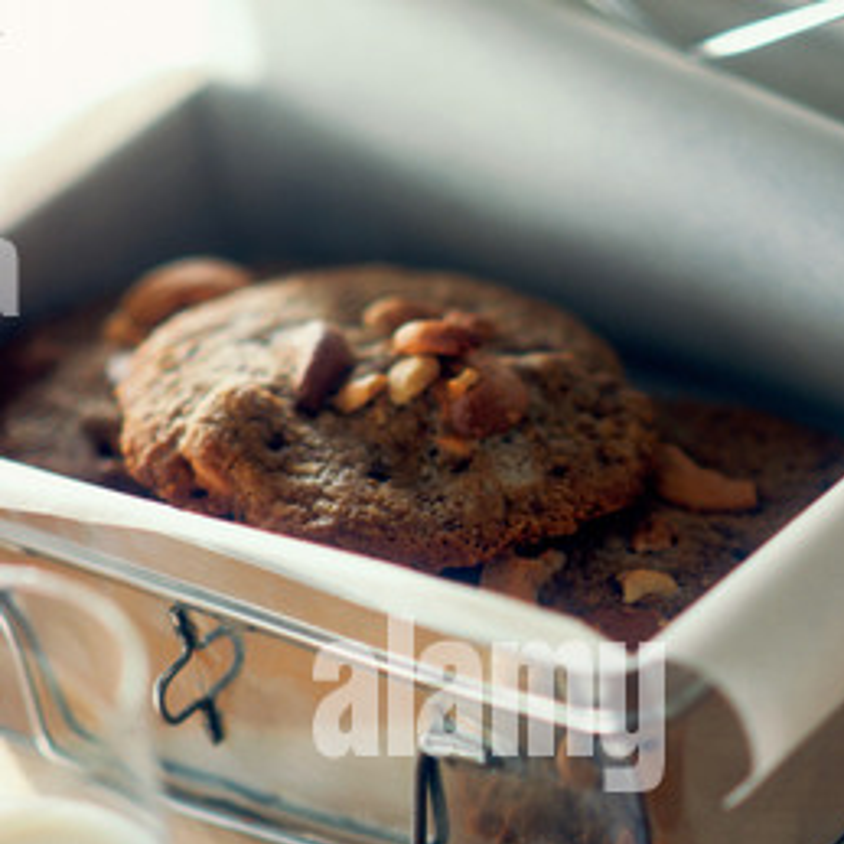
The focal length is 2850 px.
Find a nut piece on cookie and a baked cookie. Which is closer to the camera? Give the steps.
Nut piece on cookie: at (171, 294), depth: about 66.6 cm
Baked cookie: at (386, 415), depth: about 58.4 cm
Compare the depths: 58.4 < 66.6
Closer: baked cookie
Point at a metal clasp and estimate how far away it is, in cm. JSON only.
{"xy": [180, 666], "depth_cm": 57.3}
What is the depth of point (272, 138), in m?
0.72
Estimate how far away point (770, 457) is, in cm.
63.0
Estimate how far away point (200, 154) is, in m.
0.72
